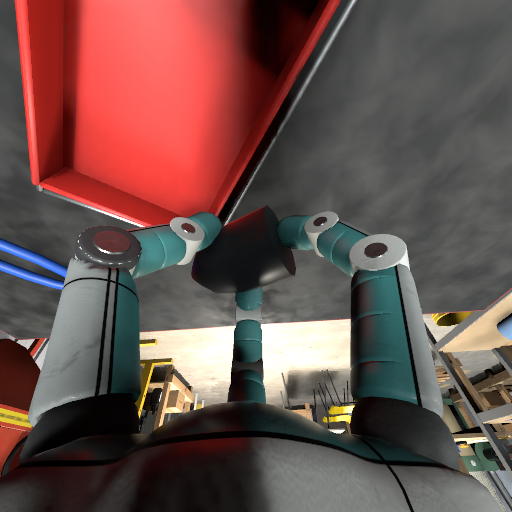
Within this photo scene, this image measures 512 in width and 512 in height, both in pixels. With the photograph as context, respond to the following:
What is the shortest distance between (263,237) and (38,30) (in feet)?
0.437

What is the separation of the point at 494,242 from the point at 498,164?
127 millimetres

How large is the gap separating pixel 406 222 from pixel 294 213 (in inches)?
5.30

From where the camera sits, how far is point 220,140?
14.7 centimetres

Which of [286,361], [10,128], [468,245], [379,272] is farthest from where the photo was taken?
[286,361]

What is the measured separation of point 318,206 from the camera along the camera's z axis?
0.239m

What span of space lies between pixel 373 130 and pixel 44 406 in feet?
0.800

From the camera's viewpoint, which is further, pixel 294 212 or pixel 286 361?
pixel 286 361

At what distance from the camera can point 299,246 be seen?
0.378 feet

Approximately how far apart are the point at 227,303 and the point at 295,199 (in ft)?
0.685

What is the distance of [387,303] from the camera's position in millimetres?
60

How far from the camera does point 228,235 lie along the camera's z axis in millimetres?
113

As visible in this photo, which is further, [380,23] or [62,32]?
[380,23]

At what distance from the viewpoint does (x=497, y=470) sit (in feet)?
14.003

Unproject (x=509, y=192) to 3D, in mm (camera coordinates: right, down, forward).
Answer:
(270, -68, 236)

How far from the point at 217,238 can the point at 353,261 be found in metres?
0.068

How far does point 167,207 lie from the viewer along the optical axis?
0.595 ft

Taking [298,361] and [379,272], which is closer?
[379,272]

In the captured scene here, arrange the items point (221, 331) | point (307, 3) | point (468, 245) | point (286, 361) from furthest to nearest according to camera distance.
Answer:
1. point (286, 361)
2. point (221, 331)
3. point (468, 245)
4. point (307, 3)

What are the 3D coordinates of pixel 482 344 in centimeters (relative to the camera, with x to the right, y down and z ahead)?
(150.1, 58.7, 146.7)

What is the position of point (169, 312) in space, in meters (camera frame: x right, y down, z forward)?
(-0.147, 0.096, 0.375)

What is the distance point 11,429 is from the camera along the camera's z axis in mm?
966

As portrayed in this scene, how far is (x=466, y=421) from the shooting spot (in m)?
3.996
